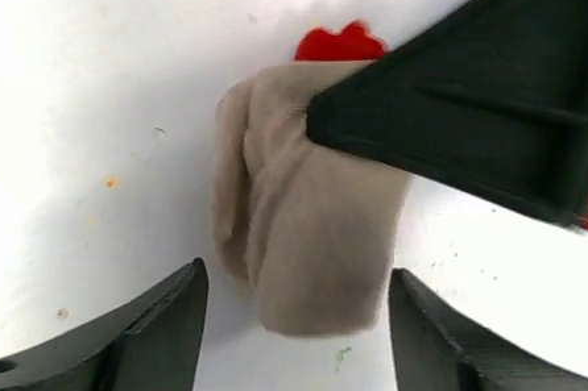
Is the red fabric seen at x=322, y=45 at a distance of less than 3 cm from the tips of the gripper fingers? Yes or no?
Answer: no
